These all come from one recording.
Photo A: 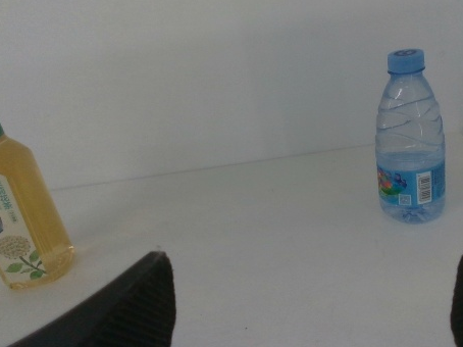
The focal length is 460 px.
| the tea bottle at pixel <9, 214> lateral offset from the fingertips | Left: 26.6 cm |
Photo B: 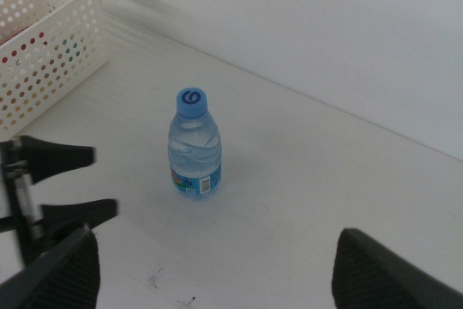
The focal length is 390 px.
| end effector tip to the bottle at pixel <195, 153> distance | 30.8 cm |
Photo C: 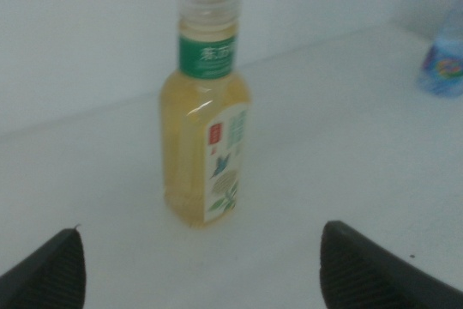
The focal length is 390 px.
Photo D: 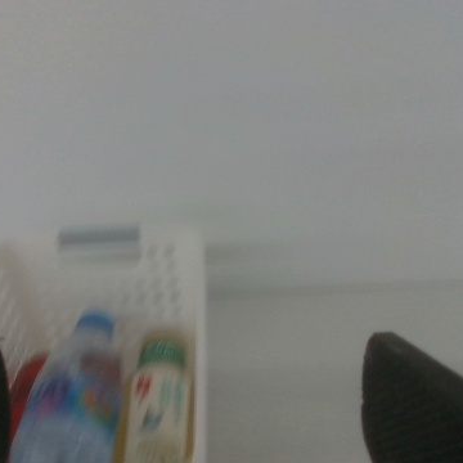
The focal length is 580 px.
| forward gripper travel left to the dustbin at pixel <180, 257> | 37.3 cm |
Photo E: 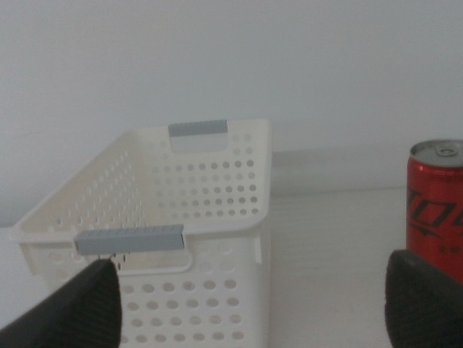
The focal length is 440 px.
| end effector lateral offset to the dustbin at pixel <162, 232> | Left: 5.4 cm |
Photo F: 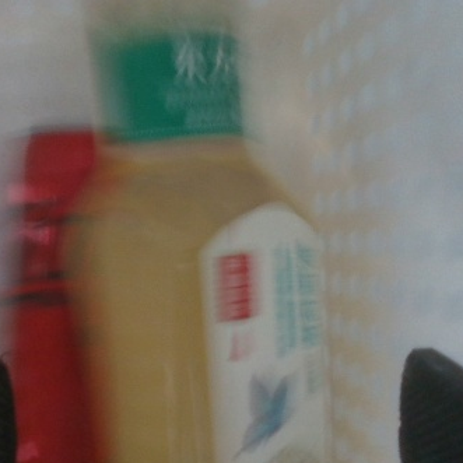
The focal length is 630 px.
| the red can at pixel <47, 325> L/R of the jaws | Left |
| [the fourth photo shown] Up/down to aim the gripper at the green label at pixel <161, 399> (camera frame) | Down |
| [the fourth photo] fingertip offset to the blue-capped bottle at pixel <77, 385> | Left: 7.1 cm, down: 19.4 cm and forward: 27.0 cm |
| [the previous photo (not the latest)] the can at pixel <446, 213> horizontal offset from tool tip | Right: 14.5 cm |
